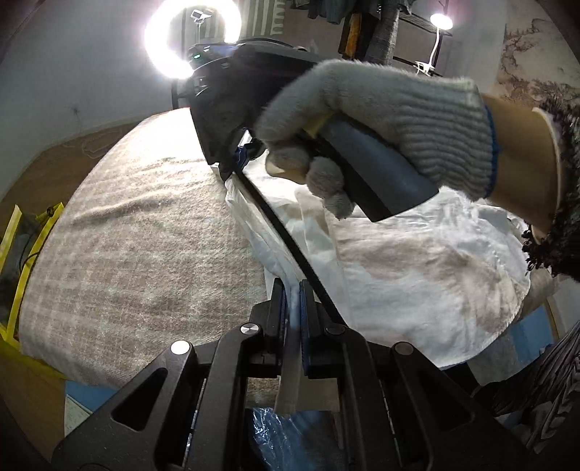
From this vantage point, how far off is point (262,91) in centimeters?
approx. 11.7 centimeters
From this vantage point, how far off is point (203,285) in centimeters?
approx. 17.3 centimeters
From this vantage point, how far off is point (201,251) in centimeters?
approx. 19.7 centimeters
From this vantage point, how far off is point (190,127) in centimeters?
approx. 40.2 centimeters
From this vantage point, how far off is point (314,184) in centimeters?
approx. 11.9 centimeters
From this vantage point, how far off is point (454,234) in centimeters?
approx. 22.4 centimeters
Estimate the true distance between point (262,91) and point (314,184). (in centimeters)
approx. 6.7 centimeters
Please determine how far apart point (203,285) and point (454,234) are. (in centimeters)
approx. 28.3 centimeters
